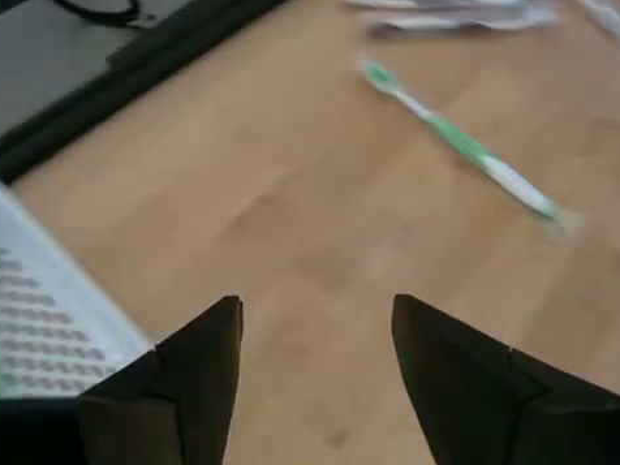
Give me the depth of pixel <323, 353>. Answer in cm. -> 25.5
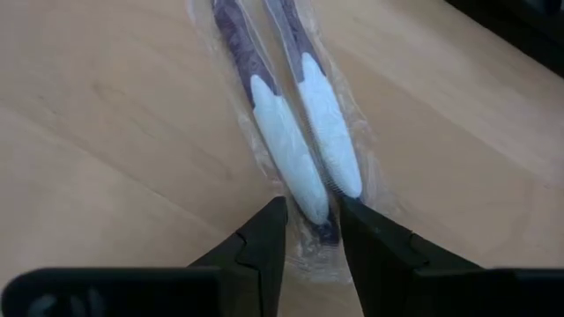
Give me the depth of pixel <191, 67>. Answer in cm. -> 11.1
